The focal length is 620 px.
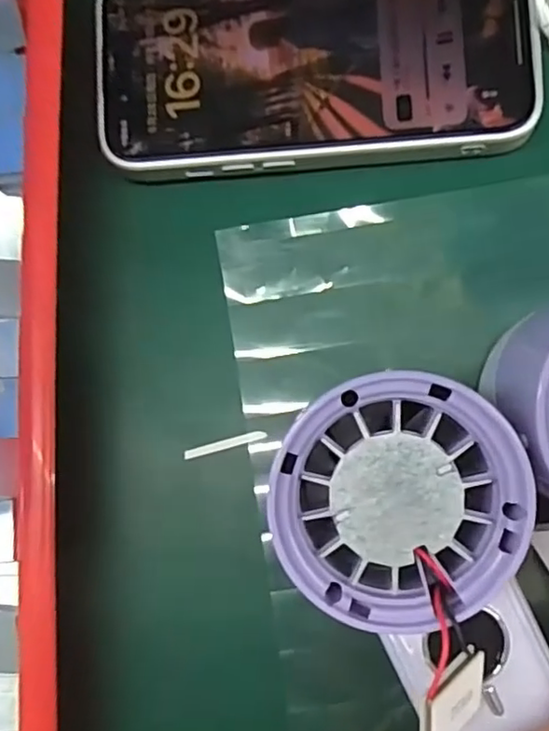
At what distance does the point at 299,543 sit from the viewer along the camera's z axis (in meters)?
0.154

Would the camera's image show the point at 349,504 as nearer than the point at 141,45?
Yes

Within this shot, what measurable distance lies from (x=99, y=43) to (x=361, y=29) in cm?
9.2

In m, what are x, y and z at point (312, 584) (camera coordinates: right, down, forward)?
(0.010, 0.055, 0.150)

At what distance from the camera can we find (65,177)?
8.58 inches

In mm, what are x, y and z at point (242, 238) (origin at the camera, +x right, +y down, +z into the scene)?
(-11, -44, 225)

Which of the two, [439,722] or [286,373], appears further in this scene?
[286,373]

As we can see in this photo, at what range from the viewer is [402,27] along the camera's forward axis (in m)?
0.220

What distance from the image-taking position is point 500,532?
14.9 cm

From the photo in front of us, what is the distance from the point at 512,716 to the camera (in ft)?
0.515

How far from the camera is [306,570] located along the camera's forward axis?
0.496 ft

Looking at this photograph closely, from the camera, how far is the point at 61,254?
0.701 ft

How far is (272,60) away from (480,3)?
73 millimetres

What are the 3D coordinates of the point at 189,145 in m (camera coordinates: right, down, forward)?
(-0.029, -0.075, 0.224)

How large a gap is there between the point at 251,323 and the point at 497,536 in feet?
0.378

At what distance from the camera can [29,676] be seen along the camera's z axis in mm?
191

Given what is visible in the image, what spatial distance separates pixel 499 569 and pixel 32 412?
0.150 metres

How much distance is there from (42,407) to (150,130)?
0.103 m

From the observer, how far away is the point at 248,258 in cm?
22.5

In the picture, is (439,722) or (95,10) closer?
(439,722)
